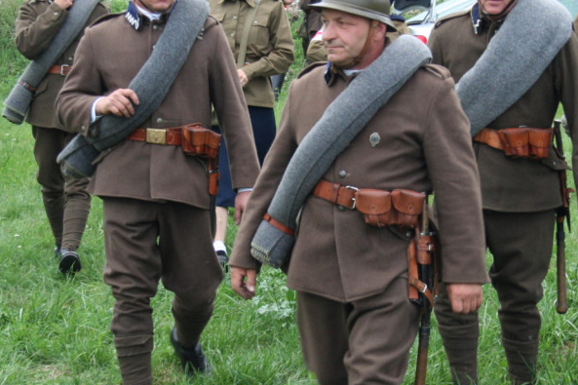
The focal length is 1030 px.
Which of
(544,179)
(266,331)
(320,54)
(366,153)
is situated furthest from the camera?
(320,54)

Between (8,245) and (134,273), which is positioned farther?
(8,245)

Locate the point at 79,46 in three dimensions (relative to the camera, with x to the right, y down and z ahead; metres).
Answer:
(-1.04, -0.72, 5.10)

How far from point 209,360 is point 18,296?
5.89ft

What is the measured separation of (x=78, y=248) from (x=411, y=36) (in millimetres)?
4244

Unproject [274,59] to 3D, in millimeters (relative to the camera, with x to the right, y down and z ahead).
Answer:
(-109, -991, 7669)

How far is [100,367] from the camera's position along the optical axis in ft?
18.4

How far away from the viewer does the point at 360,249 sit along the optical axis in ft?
12.6

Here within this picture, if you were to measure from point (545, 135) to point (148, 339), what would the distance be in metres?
2.08

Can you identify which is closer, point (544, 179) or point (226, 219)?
point (544, 179)

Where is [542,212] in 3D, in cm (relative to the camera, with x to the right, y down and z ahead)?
(117, 9, 469)

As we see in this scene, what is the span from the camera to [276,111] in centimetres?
1365

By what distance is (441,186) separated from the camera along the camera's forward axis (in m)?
3.79

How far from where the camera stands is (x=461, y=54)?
4810 millimetres

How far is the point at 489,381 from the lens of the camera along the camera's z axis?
199 inches

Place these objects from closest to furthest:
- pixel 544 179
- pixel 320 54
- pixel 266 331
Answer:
pixel 544 179 → pixel 266 331 → pixel 320 54

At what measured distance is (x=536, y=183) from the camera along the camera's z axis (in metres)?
4.65

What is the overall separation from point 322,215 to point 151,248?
1.28 m

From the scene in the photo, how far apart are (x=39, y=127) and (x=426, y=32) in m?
6.86

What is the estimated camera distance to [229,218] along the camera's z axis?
28.7 feet

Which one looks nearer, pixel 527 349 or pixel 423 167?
pixel 423 167

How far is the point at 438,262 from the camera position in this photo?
3956mm

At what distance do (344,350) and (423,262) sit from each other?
0.50 m
